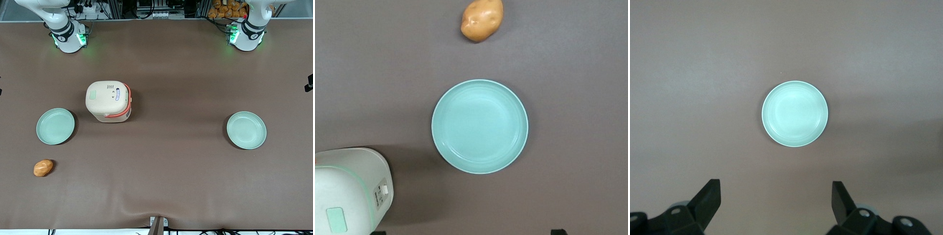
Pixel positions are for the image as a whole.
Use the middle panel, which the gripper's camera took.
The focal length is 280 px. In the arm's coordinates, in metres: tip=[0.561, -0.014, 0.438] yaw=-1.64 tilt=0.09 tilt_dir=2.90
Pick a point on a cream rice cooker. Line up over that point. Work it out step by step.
Cream rice cooker: pixel (316, 203)
Spot straight below the gripper: (488, 111)
Offset right in the image ~ -0.271 m
Offset up in the image ~ -0.114 m
Image right, in the arm's axes = (cos(yaw), sin(yaw)) = (cos(-1.64), sin(-1.64)) = (-0.069, -0.998)
Image up, in the arm's axes = (-sin(yaw), cos(yaw)) = (0.998, -0.069)
Move = offset right * image right + offset up * image up = -0.271 * (-0.069, -0.998) + (-0.114) * (0.998, -0.069) = (-0.095, 0.278) m
Target = tip + move = (0.561, -0.014) + (-0.095, 0.278) = (0.466, 0.264) m
Distance to move = sqrt((-0.095)**2 + 0.278**2) = 0.294 m
Lined up before moving (within 0.02 m)? 0.294 >= 0.02, so no
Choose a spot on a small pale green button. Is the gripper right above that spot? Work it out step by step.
Small pale green button: pixel (337, 219)
Spot straight below the gripper: (488, 111)
Offset right in the image ~ -0.242 m
Offset up in the image ~ -0.142 m
Image right, in the arm's axes = (cos(yaw), sin(yaw)) = (cos(-1.64), sin(-1.64)) = (-0.069, -0.998)
Image up, in the arm's axes = (-sin(yaw), cos(yaw)) = (0.998, -0.069)
Move = offset right * image right + offset up * image up = -0.242 * (-0.069, -0.998) + (-0.142) * (0.998, -0.069) = (-0.125, 0.251) m
Target = tip + move = (0.561, -0.014) + (-0.125, 0.251) = (0.436, 0.237) m
Distance to move = sqrt((-0.125)**2 + 0.251**2) = 0.280 m
Lined up (within 0.02 m)? 0.280 >= 0.02, so no
